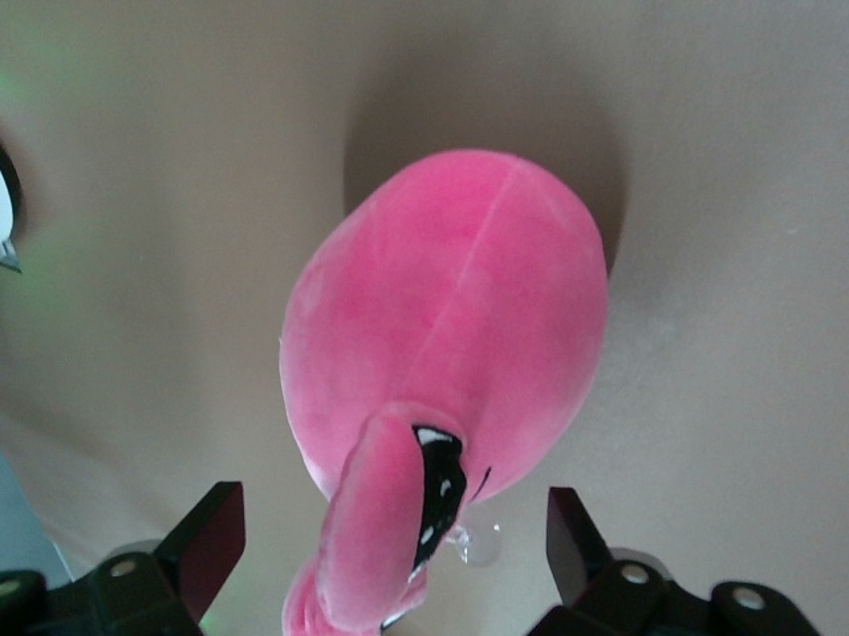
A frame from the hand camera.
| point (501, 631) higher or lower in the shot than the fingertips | Lower. |
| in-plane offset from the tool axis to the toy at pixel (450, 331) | 2 cm to the right, then 6 cm up. |
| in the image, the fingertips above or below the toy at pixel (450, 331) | Below. |
